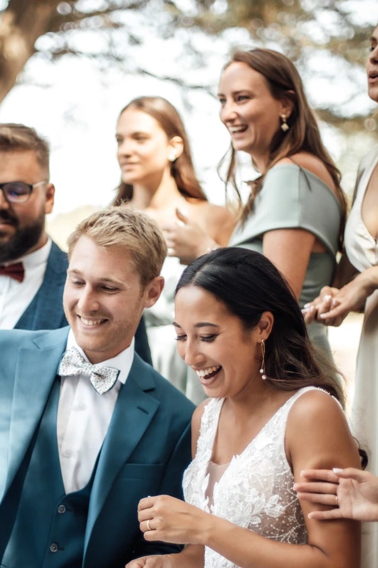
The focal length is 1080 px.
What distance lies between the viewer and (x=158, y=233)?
220 centimetres

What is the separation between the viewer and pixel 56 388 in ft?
7.21

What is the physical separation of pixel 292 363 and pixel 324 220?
99 centimetres

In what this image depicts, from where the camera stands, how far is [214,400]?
2.28m

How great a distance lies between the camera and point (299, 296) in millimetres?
2977

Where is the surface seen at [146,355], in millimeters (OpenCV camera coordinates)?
(-100, 168, 2529)

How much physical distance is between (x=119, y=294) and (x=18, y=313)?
3.19 ft

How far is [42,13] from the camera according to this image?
5727mm

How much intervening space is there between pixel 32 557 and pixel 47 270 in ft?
3.71

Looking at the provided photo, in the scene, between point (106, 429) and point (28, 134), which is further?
point (28, 134)

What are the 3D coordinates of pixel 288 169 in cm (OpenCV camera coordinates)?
(27, -31, 299)

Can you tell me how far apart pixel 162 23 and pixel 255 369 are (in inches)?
138

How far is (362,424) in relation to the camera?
2.95m

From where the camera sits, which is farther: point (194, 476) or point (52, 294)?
point (52, 294)

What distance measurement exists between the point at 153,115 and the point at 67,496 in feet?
5.89

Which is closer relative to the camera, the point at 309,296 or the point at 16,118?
the point at 309,296

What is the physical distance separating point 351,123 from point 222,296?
2.67 metres

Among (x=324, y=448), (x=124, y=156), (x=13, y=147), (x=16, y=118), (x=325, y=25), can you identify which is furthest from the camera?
(x=16, y=118)

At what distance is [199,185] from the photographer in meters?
3.76

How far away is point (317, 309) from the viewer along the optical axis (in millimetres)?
2716

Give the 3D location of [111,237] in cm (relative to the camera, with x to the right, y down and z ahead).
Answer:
(-15, -9, 210)

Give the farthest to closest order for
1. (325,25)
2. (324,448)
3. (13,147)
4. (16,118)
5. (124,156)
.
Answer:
(16,118)
(325,25)
(124,156)
(13,147)
(324,448)

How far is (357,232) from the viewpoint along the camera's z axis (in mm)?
2999
